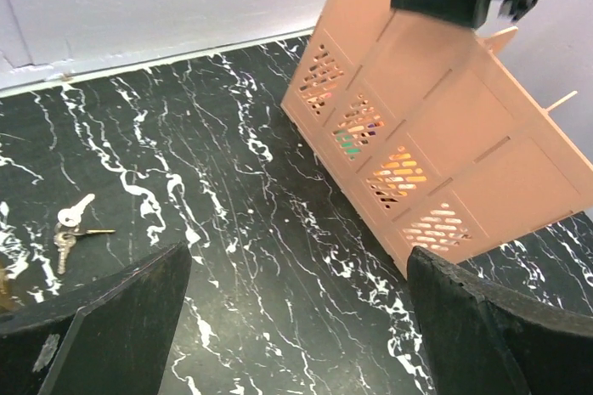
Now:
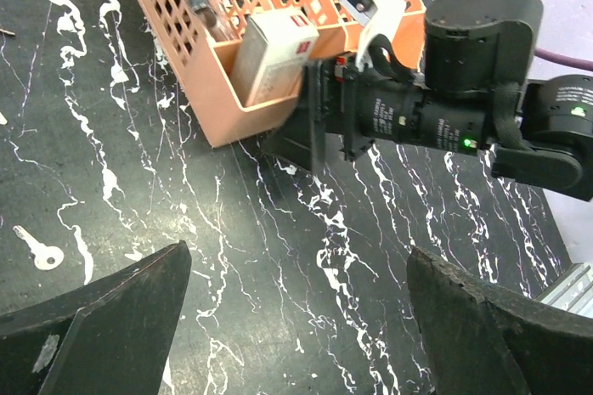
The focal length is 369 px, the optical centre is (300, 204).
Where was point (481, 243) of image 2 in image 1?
[538, 288]
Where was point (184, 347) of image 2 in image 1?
out of view
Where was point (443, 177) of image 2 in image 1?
hidden
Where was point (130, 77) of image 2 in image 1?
[201, 236]
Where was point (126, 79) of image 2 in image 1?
[198, 238]
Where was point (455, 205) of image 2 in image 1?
[503, 258]
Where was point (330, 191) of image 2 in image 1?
[385, 282]
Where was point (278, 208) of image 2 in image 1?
[344, 312]
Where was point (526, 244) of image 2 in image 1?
[585, 275]
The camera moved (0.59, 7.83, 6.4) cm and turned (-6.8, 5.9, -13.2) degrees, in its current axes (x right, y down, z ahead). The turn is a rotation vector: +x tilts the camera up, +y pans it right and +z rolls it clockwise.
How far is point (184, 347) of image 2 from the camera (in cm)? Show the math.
In image 1: out of view, so can't triangulate
Depth ≈ 32.8 cm
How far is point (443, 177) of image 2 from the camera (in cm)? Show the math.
In image 1: hidden, so can't triangulate
Depth ≈ 56.4 cm
